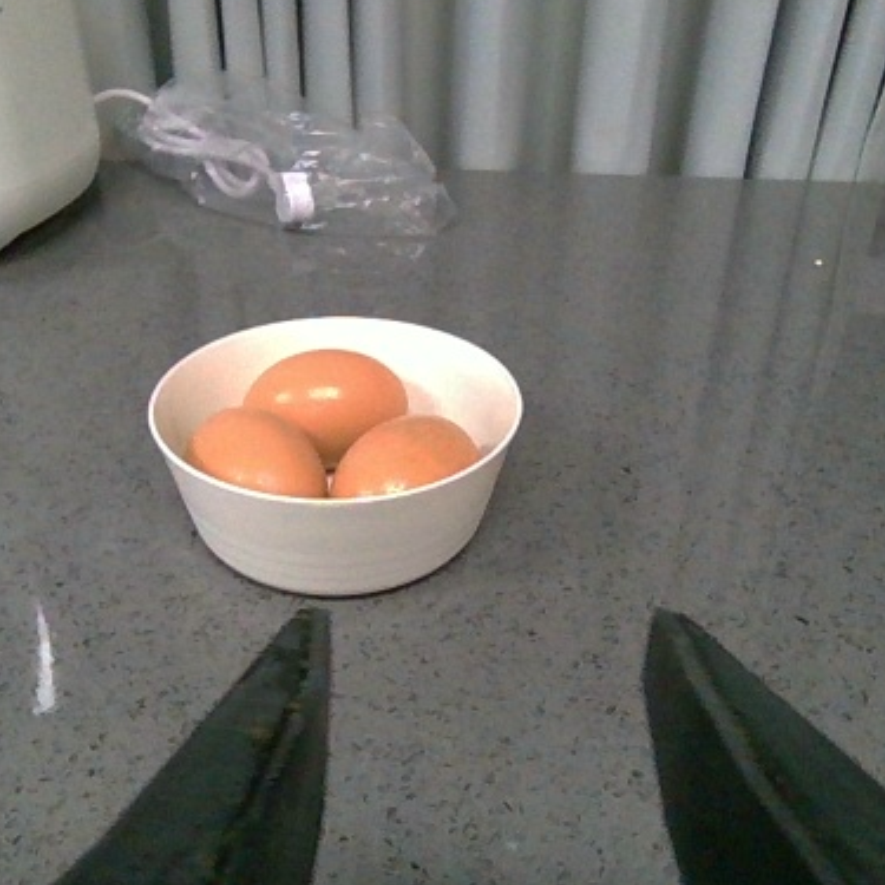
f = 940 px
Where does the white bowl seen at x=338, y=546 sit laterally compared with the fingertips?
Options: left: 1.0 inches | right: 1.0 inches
left: 1.0 inches

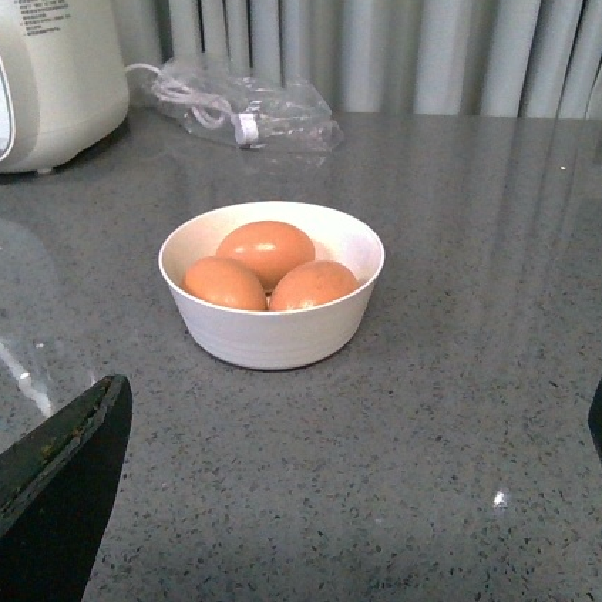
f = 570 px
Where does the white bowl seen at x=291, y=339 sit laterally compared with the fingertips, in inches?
left: 0.6 inches

